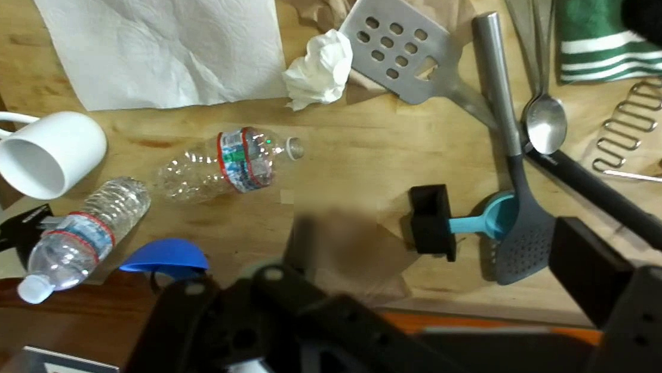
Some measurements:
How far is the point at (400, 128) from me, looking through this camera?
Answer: Depth: 52 centimetres.
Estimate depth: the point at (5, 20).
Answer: It's about 53 centimetres away.
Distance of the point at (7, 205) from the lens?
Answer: It's about 194 centimetres away.
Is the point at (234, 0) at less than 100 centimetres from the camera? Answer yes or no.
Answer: Yes.
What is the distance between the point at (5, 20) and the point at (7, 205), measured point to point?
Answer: ~176 centimetres
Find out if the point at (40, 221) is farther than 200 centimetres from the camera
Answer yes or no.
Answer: No.
